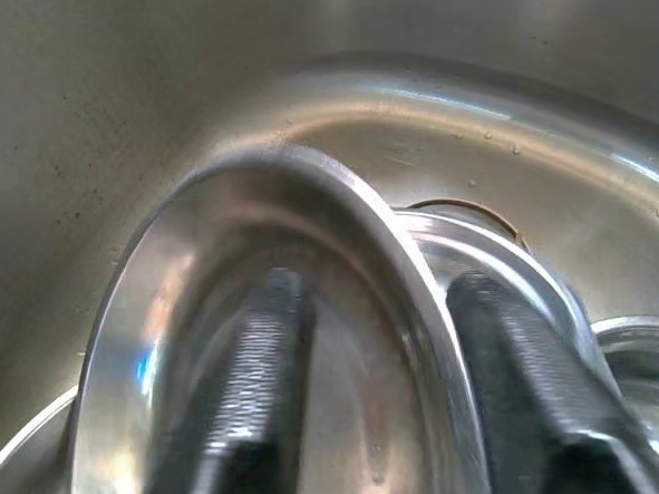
When the spot at pixel (441, 368) and the spot at pixel (311, 69) are compared by camera distance, the farther is the spot at pixel (311, 69).
When the spot at pixel (350, 306) and the spot at pixel (171, 270) are compared by camera distance, the farther is the spot at pixel (171, 270).
When the spot at pixel (511, 160) and the spot at pixel (219, 243) are compared by camera distance, the farther is the spot at pixel (511, 160).
Along the camera's viewing axis, the spot at pixel (548, 239) is 11.8 in out.
The distance separating the spot at pixel (219, 243) and the spot at pixel (171, 270) is roughly 1.0 in.
A straight line from the spot at pixel (441, 368) to the spot at pixel (548, 239) would be 10.2 in long.
